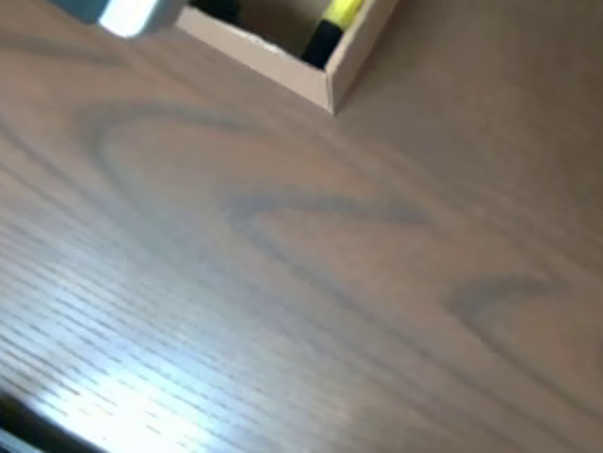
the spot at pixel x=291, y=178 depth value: 16 inches
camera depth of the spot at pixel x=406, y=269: 16 inches
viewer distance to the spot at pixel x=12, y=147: 17 inches
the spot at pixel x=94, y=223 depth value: 16 inches
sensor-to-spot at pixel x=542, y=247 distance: 16 inches
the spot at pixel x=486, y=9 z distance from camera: 16 inches
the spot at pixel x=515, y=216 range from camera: 16 inches
